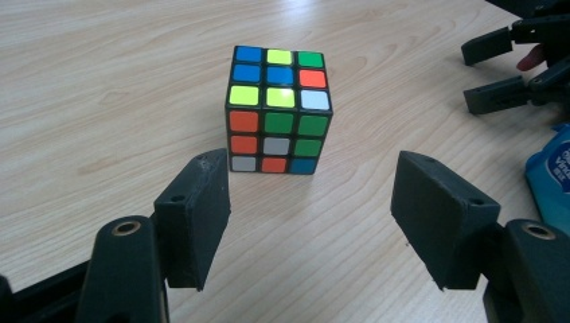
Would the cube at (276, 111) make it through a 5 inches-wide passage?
yes

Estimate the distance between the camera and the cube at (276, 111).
~5.9 inches

